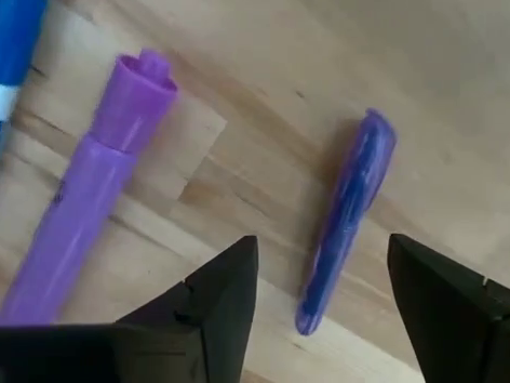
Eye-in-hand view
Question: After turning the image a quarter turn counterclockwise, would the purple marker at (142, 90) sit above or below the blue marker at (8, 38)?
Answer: above

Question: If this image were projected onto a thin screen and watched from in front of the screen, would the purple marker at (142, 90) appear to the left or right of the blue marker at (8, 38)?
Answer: right

